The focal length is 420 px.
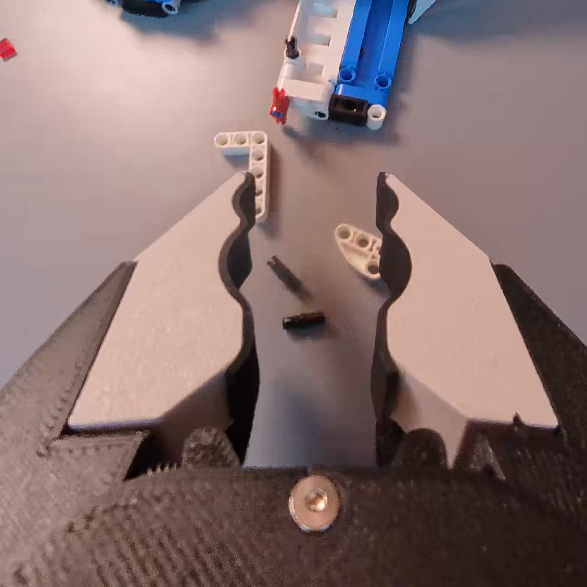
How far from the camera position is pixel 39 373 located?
75 millimetres

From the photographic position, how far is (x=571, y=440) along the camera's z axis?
0.064m

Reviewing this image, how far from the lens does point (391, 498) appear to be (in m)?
0.056

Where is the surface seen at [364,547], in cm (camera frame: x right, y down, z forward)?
(0.8, 2.7, 5.2)

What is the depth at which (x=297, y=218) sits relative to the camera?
6.86 inches

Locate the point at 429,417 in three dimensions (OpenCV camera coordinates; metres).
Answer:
(0.022, 0.019, 0.071)

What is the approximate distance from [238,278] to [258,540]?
64mm

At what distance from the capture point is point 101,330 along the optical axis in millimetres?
82

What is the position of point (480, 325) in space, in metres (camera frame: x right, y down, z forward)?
(0.035, 0.005, 0.079)

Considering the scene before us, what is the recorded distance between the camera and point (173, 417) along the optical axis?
6.9 cm

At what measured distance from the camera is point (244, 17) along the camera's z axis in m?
0.189

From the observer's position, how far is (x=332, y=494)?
5.7 centimetres

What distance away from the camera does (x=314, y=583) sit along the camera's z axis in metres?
0.050
